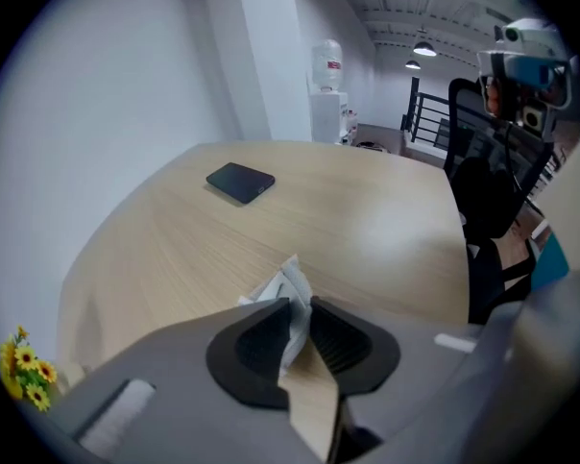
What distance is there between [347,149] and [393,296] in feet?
0.881

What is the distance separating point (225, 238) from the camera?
147 millimetres

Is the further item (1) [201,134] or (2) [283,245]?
(1) [201,134]

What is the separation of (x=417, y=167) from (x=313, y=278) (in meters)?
0.274

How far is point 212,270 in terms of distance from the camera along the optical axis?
0.409ft

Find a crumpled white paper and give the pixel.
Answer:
(282,285)

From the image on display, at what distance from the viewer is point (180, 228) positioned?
0.168 meters

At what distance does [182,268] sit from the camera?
0.129m

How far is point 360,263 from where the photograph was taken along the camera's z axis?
0.113 meters

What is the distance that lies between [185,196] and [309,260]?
0.775ft

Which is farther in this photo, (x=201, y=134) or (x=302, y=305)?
(x=201, y=134)

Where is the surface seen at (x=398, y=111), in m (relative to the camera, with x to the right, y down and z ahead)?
(2.221, -2.465, 2.042)

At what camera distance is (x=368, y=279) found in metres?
0.104

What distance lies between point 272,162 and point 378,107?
3.675 metres

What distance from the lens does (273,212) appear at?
162 millimetres

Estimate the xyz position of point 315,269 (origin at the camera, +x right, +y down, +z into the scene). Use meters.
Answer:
(0.021, 0.031, 0.116)

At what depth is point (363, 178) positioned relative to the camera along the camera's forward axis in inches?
7.33

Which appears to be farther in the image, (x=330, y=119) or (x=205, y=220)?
(x=330, y=119)
